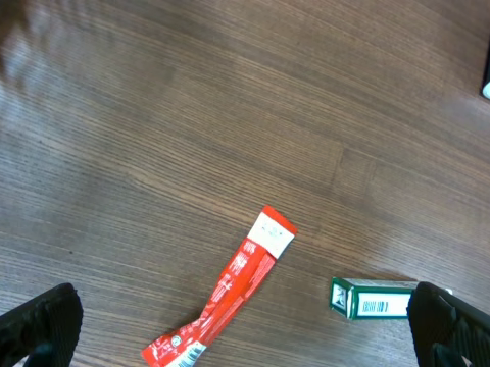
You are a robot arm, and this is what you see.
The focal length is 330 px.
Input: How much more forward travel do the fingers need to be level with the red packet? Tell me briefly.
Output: Something like 3.5 inches.
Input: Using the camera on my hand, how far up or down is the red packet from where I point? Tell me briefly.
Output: About 5.5 inches down.
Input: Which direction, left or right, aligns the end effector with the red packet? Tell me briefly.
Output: Easy: left.
